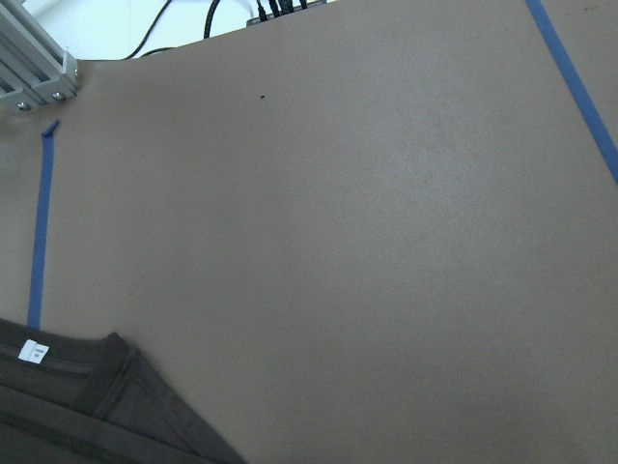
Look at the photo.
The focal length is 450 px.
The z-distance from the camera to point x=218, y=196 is 32.5 centimeters.
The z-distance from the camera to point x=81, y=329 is 30.5 centimeters.
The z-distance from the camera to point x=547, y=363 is 24.4 centimeters.
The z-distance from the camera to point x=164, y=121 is 36.2 centimeters.
